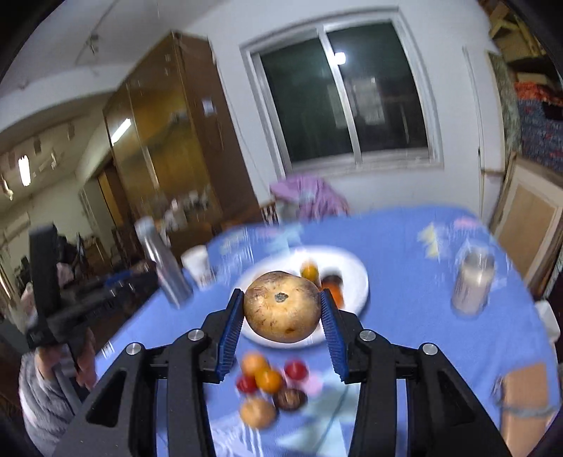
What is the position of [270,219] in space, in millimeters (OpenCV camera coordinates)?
(-80, -127, 1384)

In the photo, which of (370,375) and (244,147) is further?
(244,147)

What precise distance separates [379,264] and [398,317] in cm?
14.9

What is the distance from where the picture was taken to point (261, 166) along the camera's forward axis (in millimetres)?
1561

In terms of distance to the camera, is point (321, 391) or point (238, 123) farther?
point (238, 123)

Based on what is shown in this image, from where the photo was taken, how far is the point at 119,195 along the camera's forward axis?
3121 millimetres

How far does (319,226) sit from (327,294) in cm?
55.3

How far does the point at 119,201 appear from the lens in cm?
315.8

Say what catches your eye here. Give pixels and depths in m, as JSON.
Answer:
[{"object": "plate", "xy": [359, 281], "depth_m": 0.370}]

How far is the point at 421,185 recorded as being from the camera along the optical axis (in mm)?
1167

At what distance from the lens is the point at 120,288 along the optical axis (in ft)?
0.549

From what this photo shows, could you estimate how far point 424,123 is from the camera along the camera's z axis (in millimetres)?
1051

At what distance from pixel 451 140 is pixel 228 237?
1411 mm

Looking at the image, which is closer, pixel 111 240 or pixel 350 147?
pixel 350 147

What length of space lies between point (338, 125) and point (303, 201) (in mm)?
650

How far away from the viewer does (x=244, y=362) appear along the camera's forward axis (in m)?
0.278

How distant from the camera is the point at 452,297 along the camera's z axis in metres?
0.263

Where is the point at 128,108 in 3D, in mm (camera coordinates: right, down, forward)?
(-1267, -1083, 1197)
